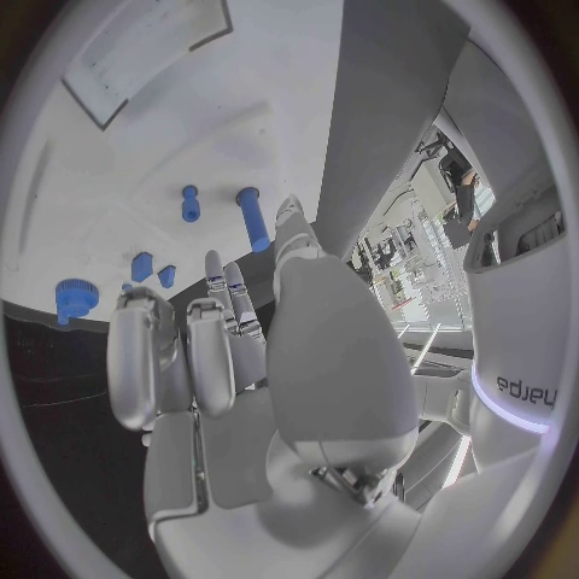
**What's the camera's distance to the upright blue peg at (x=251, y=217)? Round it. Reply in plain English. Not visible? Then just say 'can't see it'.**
The upright blue peg at (x=251, y=217) has a depth from the camera of 13 cm.

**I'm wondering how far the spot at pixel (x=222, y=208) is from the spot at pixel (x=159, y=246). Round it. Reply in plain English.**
Going straight from the spot at pixel (x=159, y=246) to the spot at pixel (x=222, y=208) covers 7 cm.

